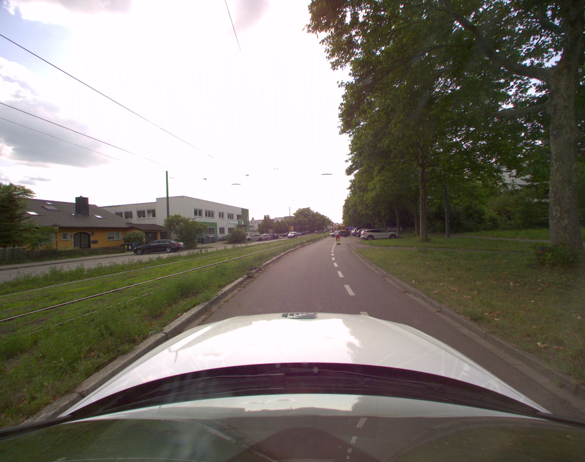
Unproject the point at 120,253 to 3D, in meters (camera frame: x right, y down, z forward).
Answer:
(-20.10, 2.71, 24.97)

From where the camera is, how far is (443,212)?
104ft

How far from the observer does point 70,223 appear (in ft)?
88.7

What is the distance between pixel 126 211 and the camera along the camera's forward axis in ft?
147

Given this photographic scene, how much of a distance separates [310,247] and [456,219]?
79.1ft

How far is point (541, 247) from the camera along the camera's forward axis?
5927 millimetres

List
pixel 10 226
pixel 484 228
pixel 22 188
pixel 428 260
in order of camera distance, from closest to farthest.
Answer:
pixel 428 260 < pixel 10 226 < pixel 22 188 < pixel 484 228

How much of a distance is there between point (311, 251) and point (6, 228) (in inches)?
1036

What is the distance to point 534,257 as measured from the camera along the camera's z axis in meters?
6.15

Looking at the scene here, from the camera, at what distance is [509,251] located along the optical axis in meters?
10.9

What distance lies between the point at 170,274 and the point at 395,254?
10.1 meters

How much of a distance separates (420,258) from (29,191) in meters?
33.6

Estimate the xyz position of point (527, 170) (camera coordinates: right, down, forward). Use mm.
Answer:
(12040, -3064, 11425)

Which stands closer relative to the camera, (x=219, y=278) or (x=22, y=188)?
(x=219, y=278)

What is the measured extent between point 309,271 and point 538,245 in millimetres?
6605

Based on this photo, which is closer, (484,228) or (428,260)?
(428,260)

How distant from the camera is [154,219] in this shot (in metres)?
43.4

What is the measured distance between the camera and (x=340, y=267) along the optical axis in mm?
8758

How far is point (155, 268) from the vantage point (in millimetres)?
10749

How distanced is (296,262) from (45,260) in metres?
23.1

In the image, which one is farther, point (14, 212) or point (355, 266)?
point (14, 212)

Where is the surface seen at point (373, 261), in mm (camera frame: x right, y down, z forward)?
(3200, 1288, 9119)

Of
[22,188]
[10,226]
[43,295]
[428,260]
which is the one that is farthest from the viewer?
[22,188]
